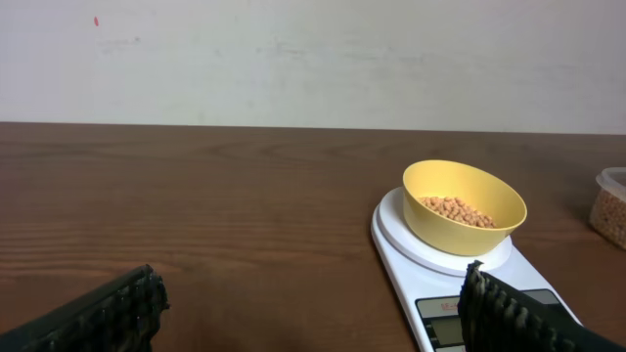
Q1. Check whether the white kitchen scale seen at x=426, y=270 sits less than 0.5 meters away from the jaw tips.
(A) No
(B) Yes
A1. B

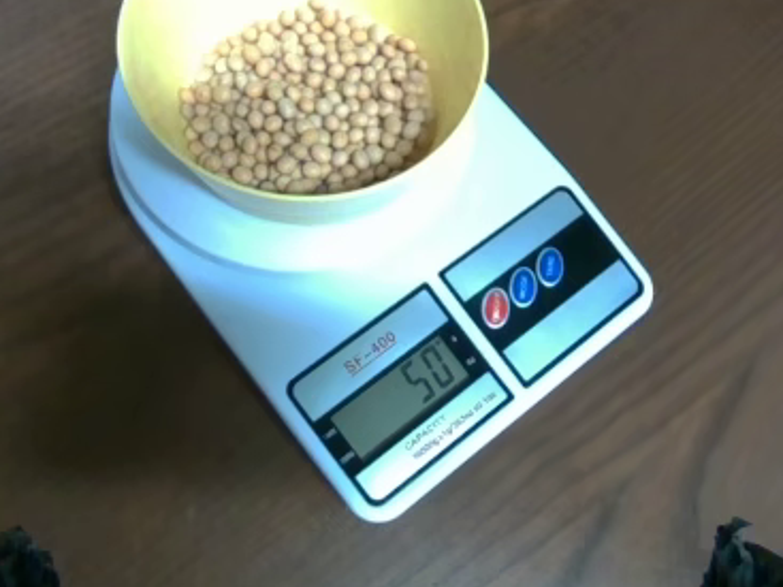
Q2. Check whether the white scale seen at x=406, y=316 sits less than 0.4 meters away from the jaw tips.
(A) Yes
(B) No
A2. A

